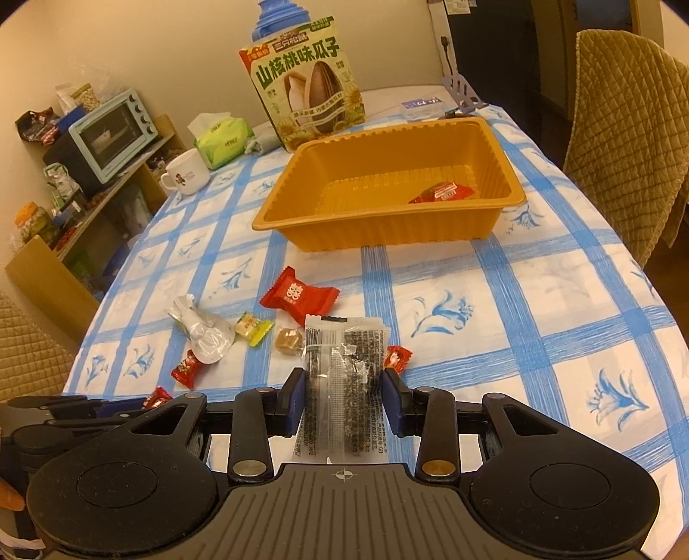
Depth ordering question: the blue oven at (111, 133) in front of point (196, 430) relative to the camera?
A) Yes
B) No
B
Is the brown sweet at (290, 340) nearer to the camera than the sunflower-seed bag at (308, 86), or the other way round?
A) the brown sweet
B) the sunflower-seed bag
A
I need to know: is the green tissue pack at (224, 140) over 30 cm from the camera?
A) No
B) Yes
B
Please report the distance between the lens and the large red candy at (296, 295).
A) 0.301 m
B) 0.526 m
A
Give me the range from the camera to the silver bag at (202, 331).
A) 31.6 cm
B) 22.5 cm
A
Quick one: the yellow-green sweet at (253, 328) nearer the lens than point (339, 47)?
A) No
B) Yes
B
